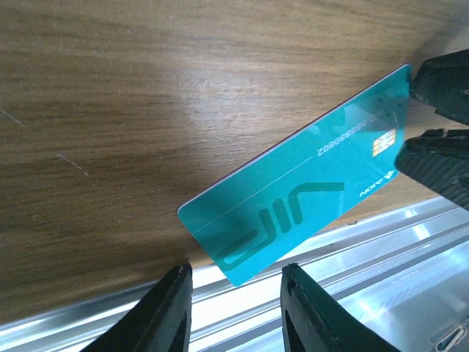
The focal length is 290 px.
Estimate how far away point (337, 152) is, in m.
0.098
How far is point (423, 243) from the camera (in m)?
0.200
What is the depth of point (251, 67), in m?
0.066
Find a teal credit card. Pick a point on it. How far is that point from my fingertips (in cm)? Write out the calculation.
Where the fingertips would meet: pixel (235, 282), depth ≈ 9.5 cm
Teal credit card: pixel (256, 214), depth ≈ 9.6 cm
Forward = object depth - fingertip depth = 9.6 - 9.5 = 0.1 cm
Right of the fingertips ≈ 0.7 cm
Down from the fingertips ≈ -2.2 cm
Total distance = √(forward² + right² + down²) = √(0.1² + 0.7² + (-2.2)²) = 2.3 cm
